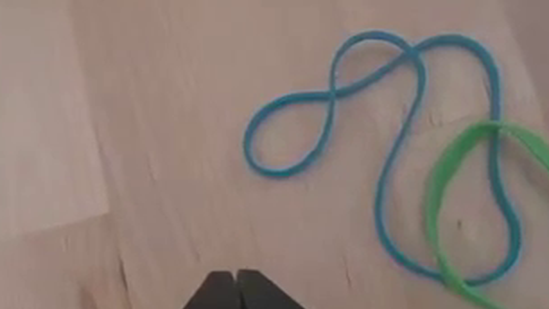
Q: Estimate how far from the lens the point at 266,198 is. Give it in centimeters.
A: About 19.7 centimeters.
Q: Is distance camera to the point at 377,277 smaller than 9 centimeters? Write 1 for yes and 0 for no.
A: 0
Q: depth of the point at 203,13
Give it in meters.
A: About 0.216 meters.
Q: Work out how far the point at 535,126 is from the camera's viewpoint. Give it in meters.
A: I'd say 0.194 meters.
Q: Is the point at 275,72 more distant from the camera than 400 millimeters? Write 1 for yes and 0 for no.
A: 0
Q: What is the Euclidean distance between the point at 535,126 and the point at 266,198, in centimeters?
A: It's about 8.4 centimeters.
